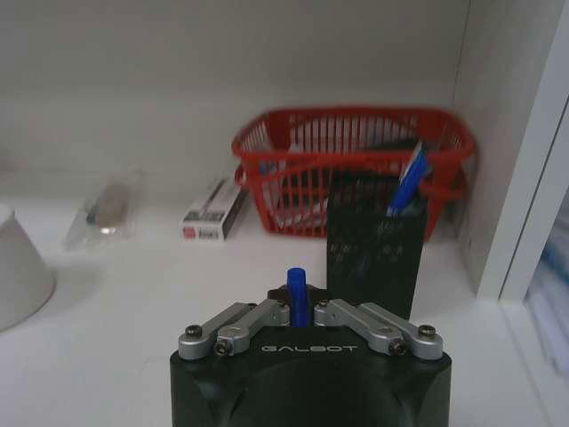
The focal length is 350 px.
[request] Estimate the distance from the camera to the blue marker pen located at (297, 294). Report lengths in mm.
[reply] 203 mm.
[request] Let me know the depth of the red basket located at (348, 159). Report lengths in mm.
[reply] 325 mm.
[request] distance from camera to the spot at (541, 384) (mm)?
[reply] 245 mm.
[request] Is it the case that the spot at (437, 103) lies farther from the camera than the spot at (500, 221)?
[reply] Yep.
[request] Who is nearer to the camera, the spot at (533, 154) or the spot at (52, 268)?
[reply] The spot at (533, 154).
